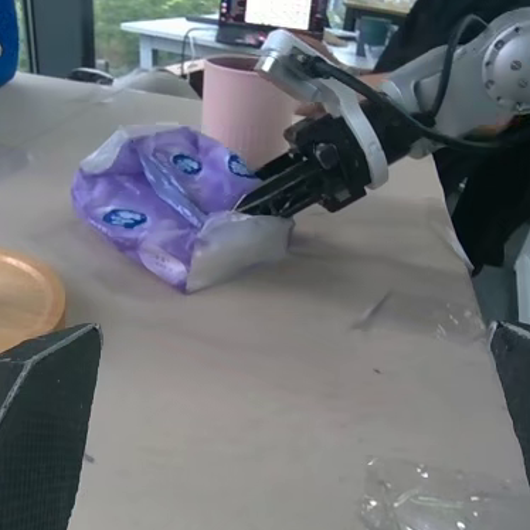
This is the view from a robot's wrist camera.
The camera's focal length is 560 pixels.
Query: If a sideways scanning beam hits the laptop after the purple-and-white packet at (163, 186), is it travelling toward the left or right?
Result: right
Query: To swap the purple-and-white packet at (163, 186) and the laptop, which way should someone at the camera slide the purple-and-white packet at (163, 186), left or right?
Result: right
